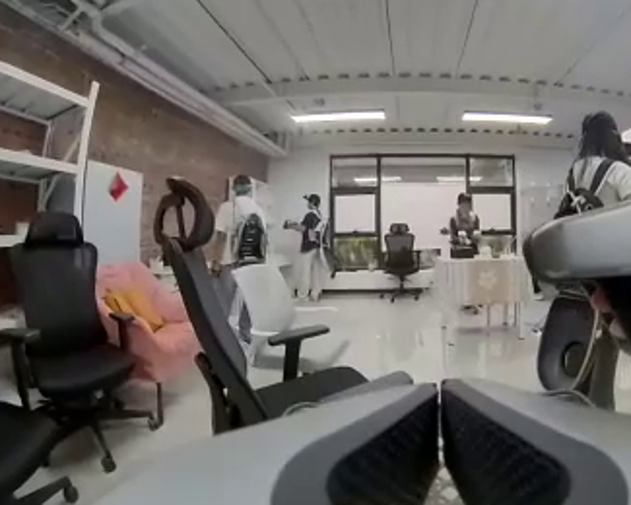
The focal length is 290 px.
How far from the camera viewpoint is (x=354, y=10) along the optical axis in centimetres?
185.8

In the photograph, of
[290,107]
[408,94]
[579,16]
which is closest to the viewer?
[579,16]

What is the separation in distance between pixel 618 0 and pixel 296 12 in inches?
95.67

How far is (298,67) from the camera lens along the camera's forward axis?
2740mm

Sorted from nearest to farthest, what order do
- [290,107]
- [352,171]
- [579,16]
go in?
[579,16] < [290,107] < [352,171]

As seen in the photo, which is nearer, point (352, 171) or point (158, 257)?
point (158, 257)

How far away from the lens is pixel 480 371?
1.806m

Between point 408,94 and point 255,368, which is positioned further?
point 408,94

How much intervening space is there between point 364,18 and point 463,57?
1.025 metres

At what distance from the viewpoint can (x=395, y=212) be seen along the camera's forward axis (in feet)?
13.261

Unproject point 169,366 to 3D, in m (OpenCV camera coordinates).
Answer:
(-0.853, 0.628, 1.680)

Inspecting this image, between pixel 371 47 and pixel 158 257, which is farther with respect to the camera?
pixel 158 257

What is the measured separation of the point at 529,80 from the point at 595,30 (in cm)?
99.9

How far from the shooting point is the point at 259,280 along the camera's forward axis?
169.8cm

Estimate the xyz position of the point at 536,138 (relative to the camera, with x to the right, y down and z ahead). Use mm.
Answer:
(3173, -1757, 3310)

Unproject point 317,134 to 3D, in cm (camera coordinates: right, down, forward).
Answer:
(-3.7, -171.3, 423.2)

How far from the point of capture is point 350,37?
7.216ft

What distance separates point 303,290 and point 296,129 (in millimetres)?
2294

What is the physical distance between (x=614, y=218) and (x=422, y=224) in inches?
162.68

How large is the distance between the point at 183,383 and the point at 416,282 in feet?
10.412

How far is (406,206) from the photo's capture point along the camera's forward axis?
13.084 ft

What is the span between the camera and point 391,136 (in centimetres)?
394.0

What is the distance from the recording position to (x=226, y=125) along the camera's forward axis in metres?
3.486
